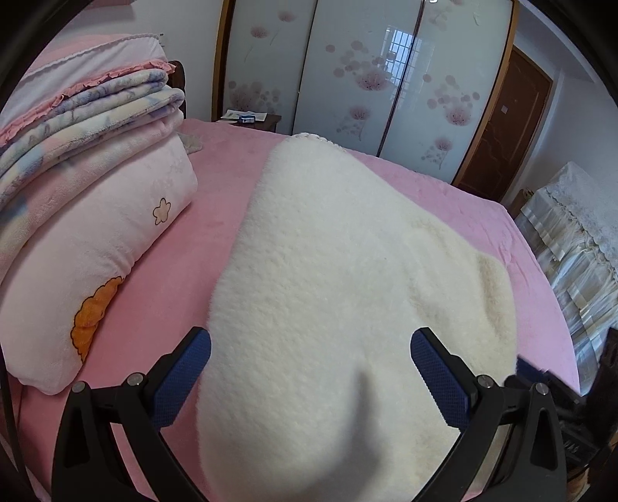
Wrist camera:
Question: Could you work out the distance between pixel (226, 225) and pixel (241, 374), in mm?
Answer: Best guess: 515 millimeters.

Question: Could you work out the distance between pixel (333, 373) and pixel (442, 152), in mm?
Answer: Best guess: 1993 millimeters.

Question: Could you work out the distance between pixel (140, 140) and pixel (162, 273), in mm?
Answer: Best guess: 276 millimeters.

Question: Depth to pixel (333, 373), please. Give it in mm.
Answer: 116 millimeters.

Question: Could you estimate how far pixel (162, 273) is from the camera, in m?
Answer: Pixel (162, 273) sits about 0.436 meters away.

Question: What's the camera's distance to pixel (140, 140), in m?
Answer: Maybe 0.313 meters.

